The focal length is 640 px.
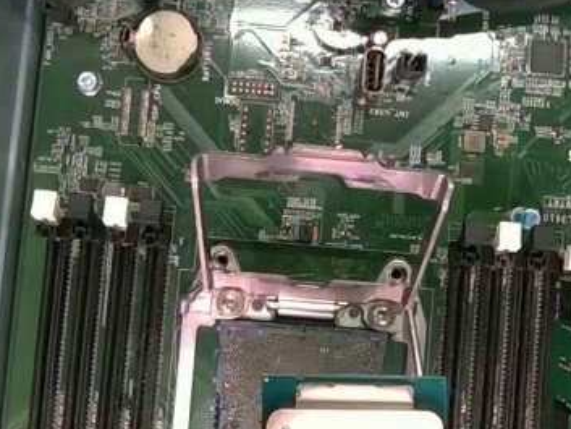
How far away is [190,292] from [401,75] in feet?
0.311

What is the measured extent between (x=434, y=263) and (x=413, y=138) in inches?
1.59

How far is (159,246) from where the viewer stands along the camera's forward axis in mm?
201

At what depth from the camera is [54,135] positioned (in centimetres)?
20.6

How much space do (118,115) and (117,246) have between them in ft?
0.137

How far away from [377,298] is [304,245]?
28 mm

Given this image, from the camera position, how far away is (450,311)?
0.199 m

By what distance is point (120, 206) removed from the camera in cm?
18.7

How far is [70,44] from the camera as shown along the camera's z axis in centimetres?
20.7

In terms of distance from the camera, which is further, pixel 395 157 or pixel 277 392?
pixel 395 157

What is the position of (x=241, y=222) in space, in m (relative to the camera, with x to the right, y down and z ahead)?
(-0.014, 0.002, 0.204)

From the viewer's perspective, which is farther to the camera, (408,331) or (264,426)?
(408,331)

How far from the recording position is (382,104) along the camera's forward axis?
0.205m

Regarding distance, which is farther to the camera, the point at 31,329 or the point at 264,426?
the point at 31,329

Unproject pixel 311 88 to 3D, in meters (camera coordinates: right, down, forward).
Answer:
(0.008, -0.041, 0.206)

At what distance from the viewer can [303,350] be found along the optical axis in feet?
0.647

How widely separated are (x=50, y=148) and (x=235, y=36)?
68 millimetres

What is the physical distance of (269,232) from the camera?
204mm

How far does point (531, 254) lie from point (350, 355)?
0.063 meters

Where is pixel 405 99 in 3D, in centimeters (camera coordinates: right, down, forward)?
(3.9, -3.7, 20.5)

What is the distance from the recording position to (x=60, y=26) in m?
0.207
